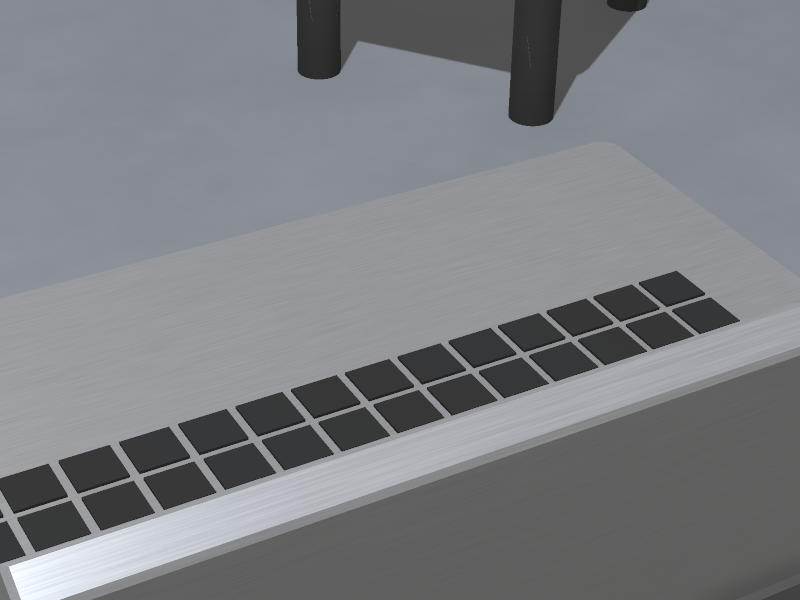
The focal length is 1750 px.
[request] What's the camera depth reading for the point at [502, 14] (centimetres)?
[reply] The distance from the camera to the point at [502, 14] is 81.6 centimeters.
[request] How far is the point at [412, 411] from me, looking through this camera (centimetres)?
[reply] The distance between the lens and the point at [412, 411] is 53.5 centimeters.
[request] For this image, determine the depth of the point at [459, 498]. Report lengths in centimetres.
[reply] The estimated depth of the point at [459, 498] from the camera is 24.8 centimeters.
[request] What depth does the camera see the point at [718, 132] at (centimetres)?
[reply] In camera coordinates, the point at [718, 132] has a depth of 72.1 centimeters.
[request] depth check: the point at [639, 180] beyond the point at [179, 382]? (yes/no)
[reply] Yes.
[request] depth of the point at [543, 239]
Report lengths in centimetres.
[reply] The camera sees the point at [543, 239] at a depth of 62.4 centimeters.
